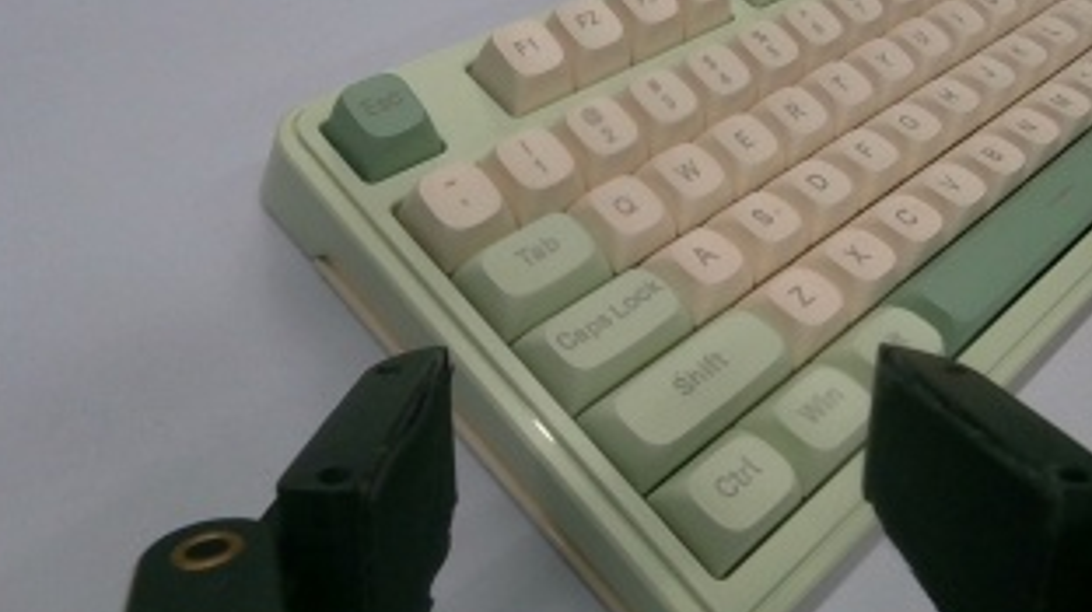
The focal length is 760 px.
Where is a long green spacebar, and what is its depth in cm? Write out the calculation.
Position in the image: (981, 274)
Endpoints: (1015, 192), (1065, 246)
Size in pixels = √((1065 − 1015)² + (246 − 192)²) = 74 px
Physical size ≈ 1.7 cm
Depth = focal length × physical size ÷ size in pixels = 760 × 1.7 ÷ 74 = 17.5 cm
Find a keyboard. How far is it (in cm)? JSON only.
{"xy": [813, 148], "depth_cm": 18.3}
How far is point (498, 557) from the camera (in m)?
0.144
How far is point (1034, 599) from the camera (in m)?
0.068
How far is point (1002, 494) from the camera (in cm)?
7.2
